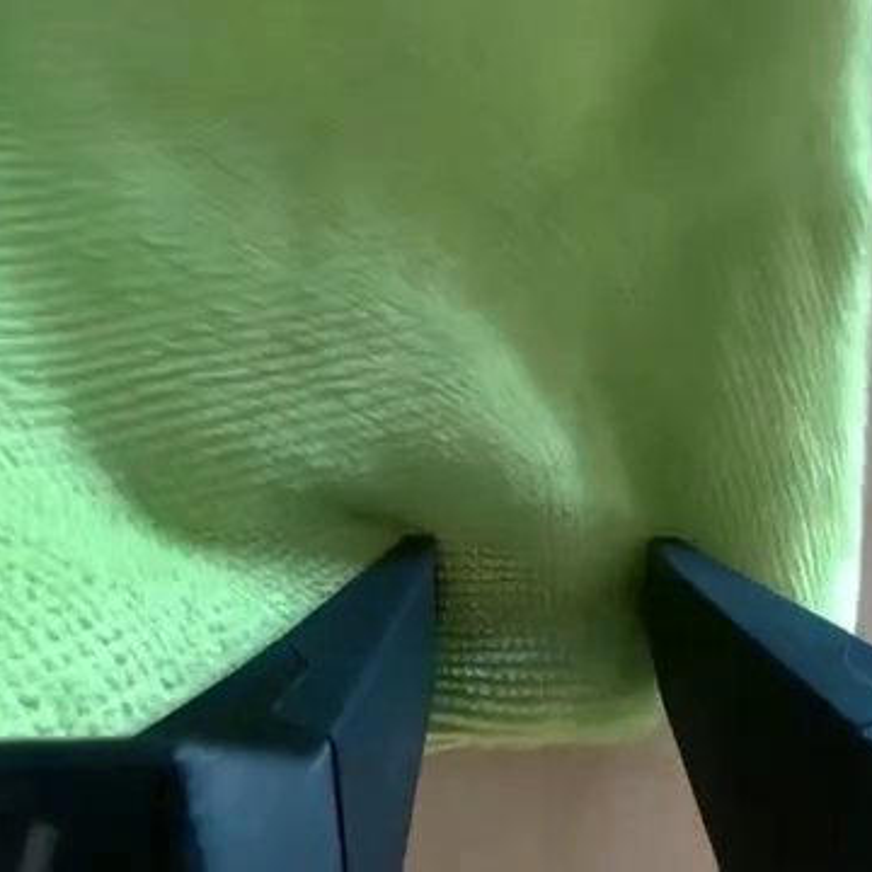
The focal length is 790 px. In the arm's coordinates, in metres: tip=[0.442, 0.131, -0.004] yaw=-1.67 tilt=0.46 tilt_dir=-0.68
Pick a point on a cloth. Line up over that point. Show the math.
Cloth: pixel (531, 582)
Where the gripper would land: (548, 572)
Offset right in the image ≈ -0.004 m
Offset up in the image ≈ 0.000 m
Image right, in the arm's axes = (cos(yaw), sin(yaw)) = (cos(-1.67), sin(-1.67)) = (-0.099, -0.995)
Image up, in the arm's axes = (-sin(yaw), cos(yaw)) = (0.995, -0.099)
Move = offset right · image right + offset up · image up = -0.004 · (-0.099, -0.995) + 0.000 · (0.995, -0.099) = (0.000, 0.004) m
Target = tip + move = (0.442, 0.131) + (0.000, 0.004) = (0.442, 0.135) m
Length of the move = √(0.000² + 0.004²) = 0.004 m
Lined up to begin with (within 0.02 m)? 0.004 < 0.02, so yes
